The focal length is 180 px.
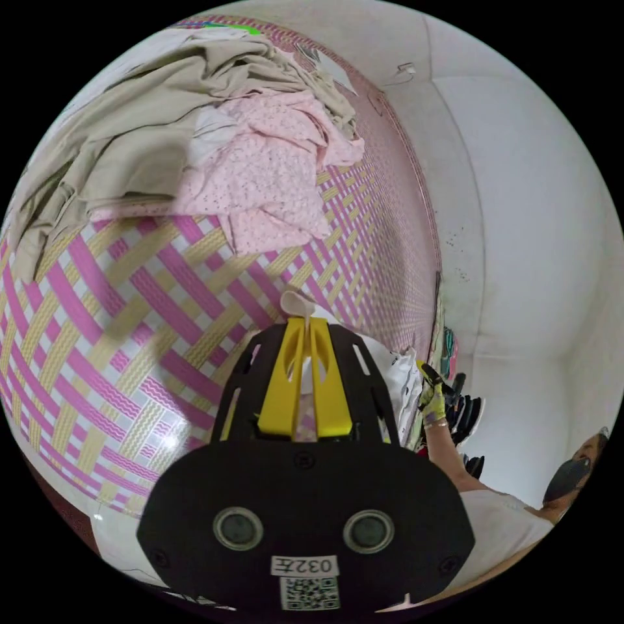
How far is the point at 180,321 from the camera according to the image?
5.64 inches

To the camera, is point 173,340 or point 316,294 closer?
point 173,340

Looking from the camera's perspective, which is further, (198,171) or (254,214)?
(254,214)

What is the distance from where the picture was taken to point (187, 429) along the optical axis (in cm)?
14.2

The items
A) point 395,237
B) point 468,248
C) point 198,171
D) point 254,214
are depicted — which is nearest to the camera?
point 198,171

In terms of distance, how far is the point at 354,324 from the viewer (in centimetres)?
38.3

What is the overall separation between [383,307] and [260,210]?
0.44 meters

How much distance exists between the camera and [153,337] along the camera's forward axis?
4.89 inches

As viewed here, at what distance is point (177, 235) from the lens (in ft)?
0.44

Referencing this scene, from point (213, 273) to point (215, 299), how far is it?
26 millimetres

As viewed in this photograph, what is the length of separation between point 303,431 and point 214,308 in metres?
0.24

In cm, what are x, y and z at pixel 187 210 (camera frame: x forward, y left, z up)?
(11.9, 10.9, 9.2)

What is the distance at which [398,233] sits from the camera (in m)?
0.65

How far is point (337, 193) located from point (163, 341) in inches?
15.44

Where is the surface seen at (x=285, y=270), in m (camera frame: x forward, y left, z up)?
(0.236, 0.037, 0.063)

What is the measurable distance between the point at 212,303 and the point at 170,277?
49 mm

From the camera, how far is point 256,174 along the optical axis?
5.41 inches

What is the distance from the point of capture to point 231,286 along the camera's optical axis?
0.595ft

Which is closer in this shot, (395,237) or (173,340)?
(173,340)

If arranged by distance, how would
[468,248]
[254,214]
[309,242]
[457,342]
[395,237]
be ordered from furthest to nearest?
1. [457,342]
2. [468,248]
3. [395,237]
4. [309,242]
5. [254,214]

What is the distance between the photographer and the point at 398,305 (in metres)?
0.63

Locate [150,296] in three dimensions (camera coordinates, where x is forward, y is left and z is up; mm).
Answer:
(121, 142, 19)

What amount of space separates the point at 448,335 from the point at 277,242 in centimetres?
277.1
